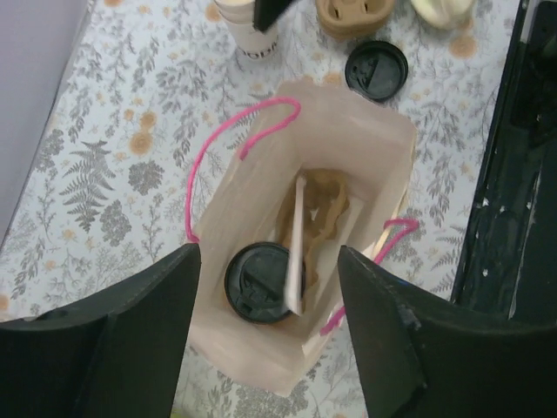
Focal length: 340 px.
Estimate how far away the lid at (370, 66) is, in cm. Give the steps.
Real span ~ 9.0 cm
Opposite edges: (349, 56), (403, 83)
Apparent span = sqrt((403 - 349)**2 + (83 - 56)**2) = 60 px
Distance from the camera = focal length * real span / apparent span = 340 * 9.0 / 60 = 51.0 cm
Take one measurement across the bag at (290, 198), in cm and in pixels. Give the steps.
Real span ~ 22.7 cm
Opposite edges: (206, 357), (348, 90)
Apparent span = sqrt((348 - 206)**2 + (357 - 90)**2) = 302 px
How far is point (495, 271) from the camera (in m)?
0.47
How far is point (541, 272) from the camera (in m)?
0.46
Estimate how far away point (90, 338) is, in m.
0.06
